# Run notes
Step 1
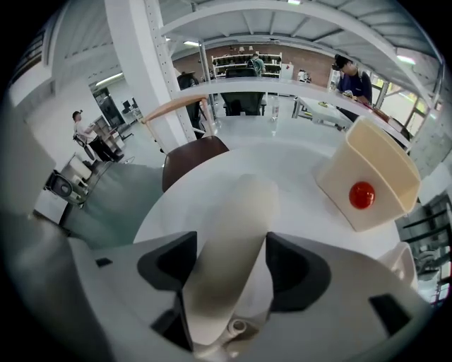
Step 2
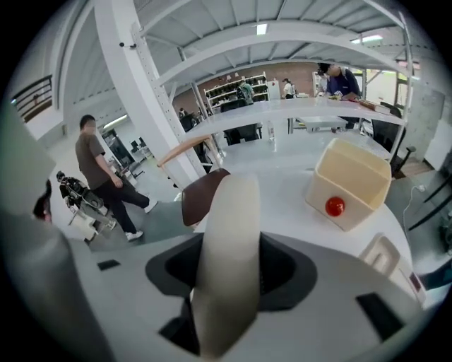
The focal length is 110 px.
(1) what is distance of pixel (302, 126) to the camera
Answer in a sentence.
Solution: Pixel (302, 126) sits 162.5 centimeters from the camera.
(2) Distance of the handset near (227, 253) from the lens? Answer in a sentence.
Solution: The camera sees the handset near (227, 253) at a depth of 8.3 centimeters.
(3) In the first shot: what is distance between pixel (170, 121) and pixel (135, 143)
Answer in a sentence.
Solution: distance from pixel (170, 121) to pixel (135, 143) is roughly 300.2 centimeters
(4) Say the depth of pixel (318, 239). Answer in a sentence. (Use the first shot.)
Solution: From where the picture was taken, pixel (318, 239) is about 9.9 centimeters away.
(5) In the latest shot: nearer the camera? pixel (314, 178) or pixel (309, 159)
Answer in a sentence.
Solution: Weighing pixel (314, 178) against pixel (309, 159) for camera distance, the nearer is pixel (314, 178).
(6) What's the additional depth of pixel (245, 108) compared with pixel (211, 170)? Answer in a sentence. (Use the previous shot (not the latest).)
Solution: The camera's distance to pixel (245, 108) is greater than its distance to pixel (211, 170) by 99.2 centimeters.
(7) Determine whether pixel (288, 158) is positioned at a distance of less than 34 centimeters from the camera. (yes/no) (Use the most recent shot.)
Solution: No.
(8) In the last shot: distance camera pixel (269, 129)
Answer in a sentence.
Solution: Relative to the camera, pixel (269, 129) sits at a depth of 107.8 centimeters.
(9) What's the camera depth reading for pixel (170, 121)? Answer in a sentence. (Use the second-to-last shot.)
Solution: The estimated depth of pixel (170, 121) from the camera is 60.8 centimeters.
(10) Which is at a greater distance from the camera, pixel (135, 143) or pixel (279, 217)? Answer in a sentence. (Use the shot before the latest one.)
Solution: Of pixel (135, 143) and pixel (279, 217), the camera is farther from pixel (135, 143).
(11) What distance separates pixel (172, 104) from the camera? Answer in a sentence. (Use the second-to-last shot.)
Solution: The image puts pixel (172, 104) at a depth of 48.9 centimeters.
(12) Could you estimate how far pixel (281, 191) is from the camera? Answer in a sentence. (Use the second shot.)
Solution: Pixel (281, 191) is at a depth of 23.3 centimeters.
